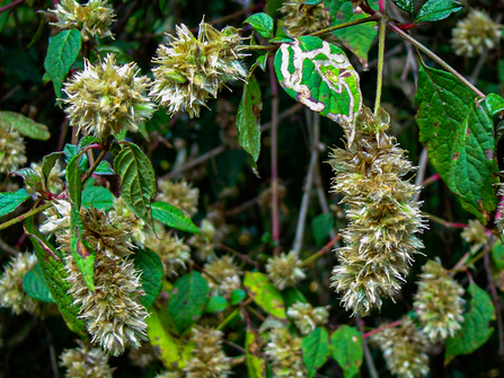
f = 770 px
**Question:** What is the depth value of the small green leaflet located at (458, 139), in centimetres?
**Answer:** 24.5 centimetres

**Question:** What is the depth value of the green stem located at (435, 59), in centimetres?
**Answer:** 24.7 centimetres

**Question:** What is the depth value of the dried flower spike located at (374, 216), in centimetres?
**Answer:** 22.9 centimetres

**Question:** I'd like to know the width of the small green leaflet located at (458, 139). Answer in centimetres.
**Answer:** 2.3 centimetres

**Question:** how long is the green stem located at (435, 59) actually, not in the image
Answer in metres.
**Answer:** 0.038 metres

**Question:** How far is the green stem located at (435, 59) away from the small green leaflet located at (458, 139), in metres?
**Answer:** 0.027 metres

